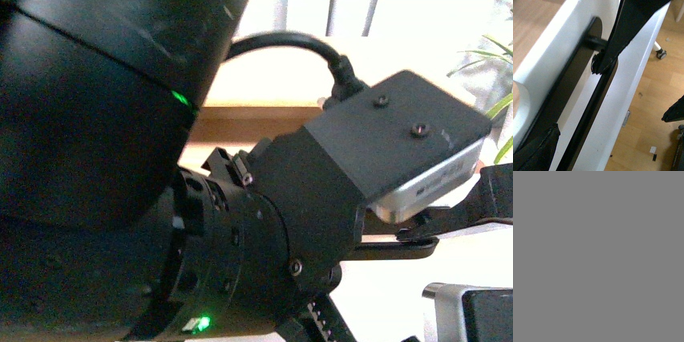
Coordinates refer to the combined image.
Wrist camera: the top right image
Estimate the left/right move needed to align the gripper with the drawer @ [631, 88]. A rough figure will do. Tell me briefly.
41 millimetres right, more or less.

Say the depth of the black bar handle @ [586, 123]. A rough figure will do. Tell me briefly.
It's roughly 106 millimetres from the lens.

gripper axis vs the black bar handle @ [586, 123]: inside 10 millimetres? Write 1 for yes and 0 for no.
0

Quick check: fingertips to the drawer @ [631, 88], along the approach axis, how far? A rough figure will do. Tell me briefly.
173 millimetres from the fingertips.

